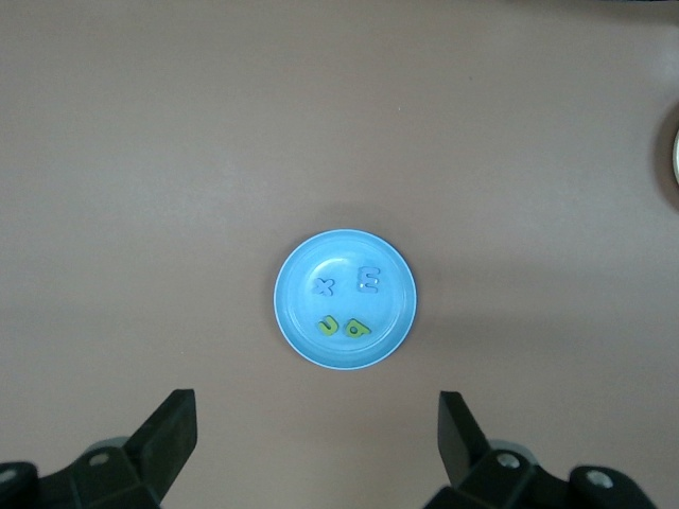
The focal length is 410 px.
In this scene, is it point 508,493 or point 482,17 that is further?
point 482,17

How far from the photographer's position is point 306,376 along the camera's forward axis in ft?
2.006

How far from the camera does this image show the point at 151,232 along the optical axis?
59.4 centimetres

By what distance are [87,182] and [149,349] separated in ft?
0.844

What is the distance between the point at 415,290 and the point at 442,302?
0.059 metres

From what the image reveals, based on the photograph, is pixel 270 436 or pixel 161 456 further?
pixel 270 436

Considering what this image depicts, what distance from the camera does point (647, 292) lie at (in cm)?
60.7

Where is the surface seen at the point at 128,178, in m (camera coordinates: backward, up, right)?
(-0.587, 0.116, -0.307)

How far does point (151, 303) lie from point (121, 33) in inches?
15.15

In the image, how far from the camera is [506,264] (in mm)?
601

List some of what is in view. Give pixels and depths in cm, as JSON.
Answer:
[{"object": "blue plate", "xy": [346, 243], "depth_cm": 58.7}]

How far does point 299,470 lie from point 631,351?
1.748 ft

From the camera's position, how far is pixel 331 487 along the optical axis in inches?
24.56

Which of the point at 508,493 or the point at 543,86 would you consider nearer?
the point at 508,493

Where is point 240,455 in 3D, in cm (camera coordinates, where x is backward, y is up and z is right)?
(-62.0, -29.8, -15.5)

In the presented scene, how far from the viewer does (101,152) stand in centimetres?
58.4

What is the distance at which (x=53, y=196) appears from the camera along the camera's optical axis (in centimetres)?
58.8

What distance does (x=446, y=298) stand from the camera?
0.604 meters
